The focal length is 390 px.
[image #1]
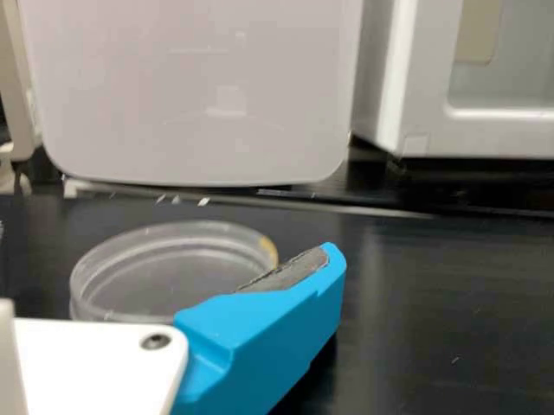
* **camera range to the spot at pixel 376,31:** 340 mm
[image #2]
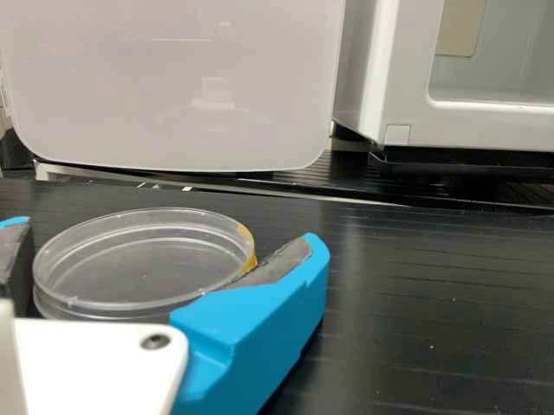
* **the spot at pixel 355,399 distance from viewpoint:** 132 mm
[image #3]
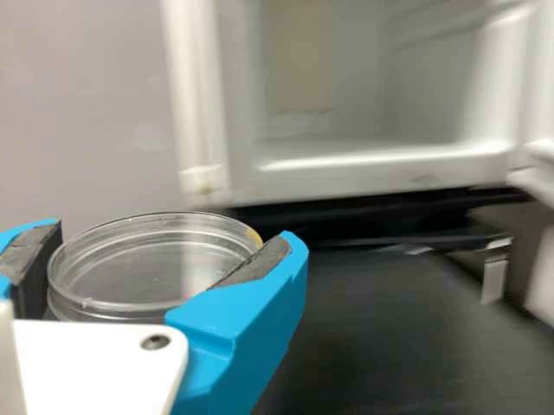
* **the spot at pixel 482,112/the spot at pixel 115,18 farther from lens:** the spot at pixel 482,112
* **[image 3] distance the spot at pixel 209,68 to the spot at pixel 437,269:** 240 mm
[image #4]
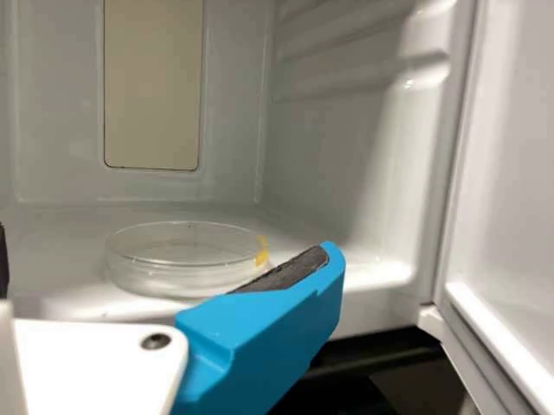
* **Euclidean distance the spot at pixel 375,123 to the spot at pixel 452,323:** 149 mm
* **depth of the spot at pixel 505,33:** 203 mm
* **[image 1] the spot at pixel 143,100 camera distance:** 327 mm
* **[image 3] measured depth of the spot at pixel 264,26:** 582 mm
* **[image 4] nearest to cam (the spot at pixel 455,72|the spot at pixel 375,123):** the spot at pixel 455,72
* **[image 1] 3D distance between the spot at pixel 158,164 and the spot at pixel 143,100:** 55 mm
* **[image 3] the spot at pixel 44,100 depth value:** 323 mm
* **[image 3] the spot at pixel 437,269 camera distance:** 308 mm
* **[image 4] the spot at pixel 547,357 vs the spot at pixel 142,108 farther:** the spot at pixel 142,108
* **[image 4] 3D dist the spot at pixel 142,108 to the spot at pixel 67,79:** 75 mm
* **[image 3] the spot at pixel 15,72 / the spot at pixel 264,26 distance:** 366 mm
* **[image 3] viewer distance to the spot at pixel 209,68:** 312 mm
